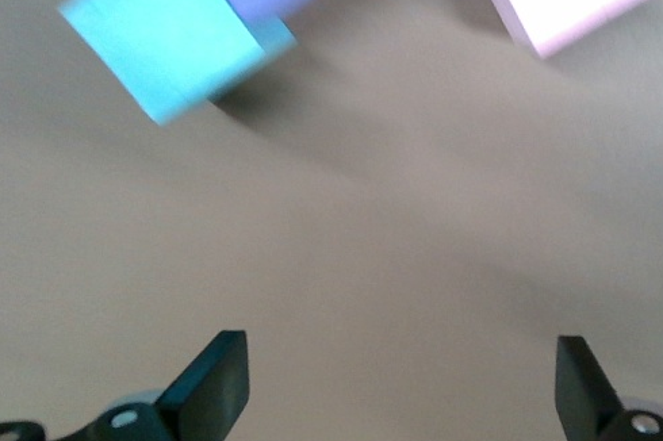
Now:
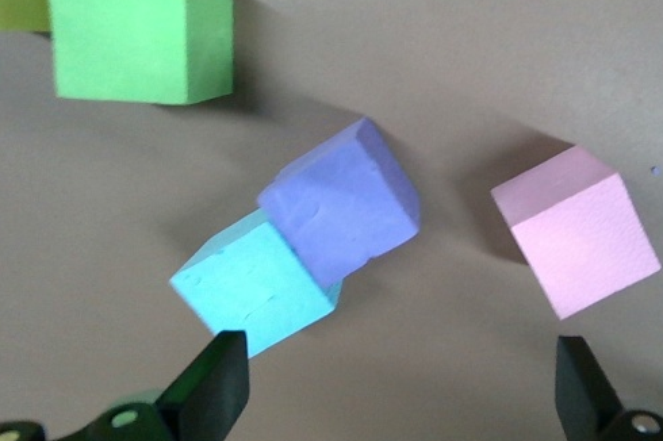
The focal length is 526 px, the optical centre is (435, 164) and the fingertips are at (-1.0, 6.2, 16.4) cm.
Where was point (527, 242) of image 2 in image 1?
out of view
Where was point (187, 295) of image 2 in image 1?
[89, 36]
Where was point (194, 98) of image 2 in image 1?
out of view
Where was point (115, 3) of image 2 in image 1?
out of view
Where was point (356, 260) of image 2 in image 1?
out of view
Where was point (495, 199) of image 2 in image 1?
out of view
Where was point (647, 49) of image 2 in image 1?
out of view
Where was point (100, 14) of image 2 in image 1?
out of view
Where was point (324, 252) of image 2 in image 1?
out of view
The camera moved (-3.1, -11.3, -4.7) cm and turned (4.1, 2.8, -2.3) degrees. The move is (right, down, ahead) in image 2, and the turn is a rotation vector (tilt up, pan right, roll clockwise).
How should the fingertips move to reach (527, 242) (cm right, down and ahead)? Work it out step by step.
Match in image 1: out of view, so can't triangulate
Depth by eye: about 26.1 cm
Right of the camera = (x - centre x) * depth / focal length = (527 - 435) * 26.1 / 526 = 4.6 cm
Down from the camera = (y - centre y) * depth / focal length = (242 - 164) * 26.1 / 526 = 3.9 cm
Offset = (right, down, depth) - fingertips = (4.6, 3.9, 26.1) - (-1.0, 6.2, 16.4) = (5.6, -2.3, 9.7) cm
Would closing now pinch that exact spot? no
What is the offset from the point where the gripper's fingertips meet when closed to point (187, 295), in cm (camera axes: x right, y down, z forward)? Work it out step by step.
Match in image 1: (89, 36)
Lens distortion: small
Corrected for the turn = (89, 36) rotated by (-4.1, -2.8, 2.3) degrees = (62, 57)
Parallax in y = 57 - 295 = -238 px
Pixels from centre = 57 - 164 = -107 px
Depth = (focal length * move down - pixels from centre * move ahead) / parallax = (526 * (-11.3) - (-107) * (-4.7)) / (-238) = (-5943.8 - 502.9) / (-238) = -6446.7 / (-238) = 27.1 cm
Right of the camera = (x - centre x) * depth / focal length = (187 - 435) * 27.1 / 526 = -12.8 cm
Down from the camera = (y - centre y) * depth / focal length = (295 - 164) * 27.1 / 526 = 6.7 cm
Offset = (right, down, depth) - fingertips = (-12.8, 6.7, 27.1) - (-1.0, 6.2, 16.4) = (-11.8, 0.5, 10.7) cm
Would closing now pinch that exact spot? no
